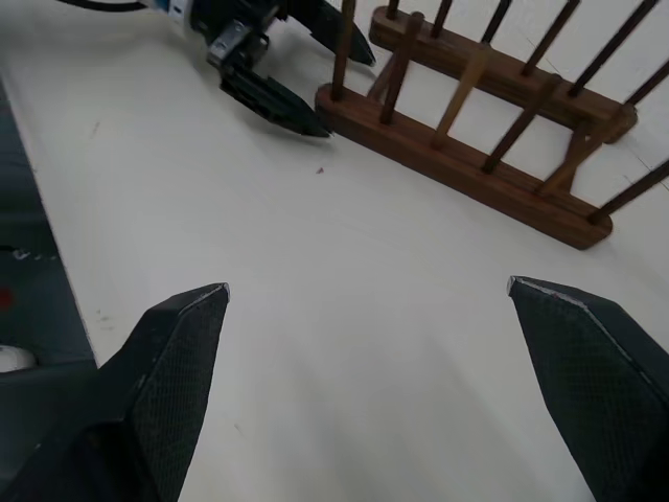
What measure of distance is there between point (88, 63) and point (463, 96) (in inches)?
10.33

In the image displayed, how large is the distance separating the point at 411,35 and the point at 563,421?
0.739 ft

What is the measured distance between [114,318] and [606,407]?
0.224 meters

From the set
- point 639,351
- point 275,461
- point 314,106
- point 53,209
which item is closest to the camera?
point 639,351

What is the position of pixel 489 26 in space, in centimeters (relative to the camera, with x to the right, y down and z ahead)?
(12.5, -17.4, 31.7)

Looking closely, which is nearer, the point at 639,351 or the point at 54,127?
the point at 639,351

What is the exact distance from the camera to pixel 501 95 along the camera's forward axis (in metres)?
0.341

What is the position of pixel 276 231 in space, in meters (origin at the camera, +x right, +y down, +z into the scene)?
(-0.032, -0.012, 0.252)

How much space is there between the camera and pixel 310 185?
268 millimetres

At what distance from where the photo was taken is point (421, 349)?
0.228 meters

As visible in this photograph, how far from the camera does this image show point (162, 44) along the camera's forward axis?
30.9 centimetres

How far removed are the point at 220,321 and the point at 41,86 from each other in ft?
0.930

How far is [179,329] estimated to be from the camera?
0.240ft

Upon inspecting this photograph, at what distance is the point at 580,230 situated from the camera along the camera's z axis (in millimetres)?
262

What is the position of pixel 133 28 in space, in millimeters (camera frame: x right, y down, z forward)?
(-150, -170, 312)

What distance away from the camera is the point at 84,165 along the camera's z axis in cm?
26.1

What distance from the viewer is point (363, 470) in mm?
200

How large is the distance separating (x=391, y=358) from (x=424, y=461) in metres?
0.053

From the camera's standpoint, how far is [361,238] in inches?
10.07

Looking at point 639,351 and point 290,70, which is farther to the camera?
point 290,70

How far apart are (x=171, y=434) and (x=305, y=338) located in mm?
156

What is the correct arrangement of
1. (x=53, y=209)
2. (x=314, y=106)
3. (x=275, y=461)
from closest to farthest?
(x=275, y=461)
(x=53, y=209)
(x=314, y=106)
